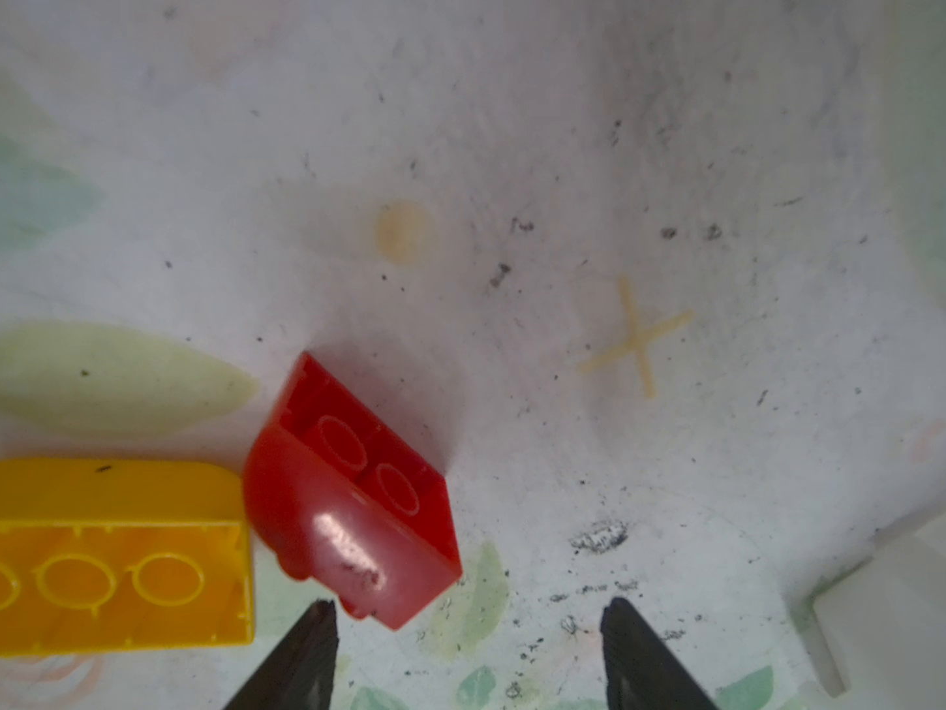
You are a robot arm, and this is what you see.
Which direction, right or left, in the image should the small red lego at (349, 494) be carried to place it onto the yellow brick at (57, 555)? -> left
Pushing the yellow brick at (57, 555) from its left side in the image, would it travel toward the middle or the edge of the photo? -> the middle
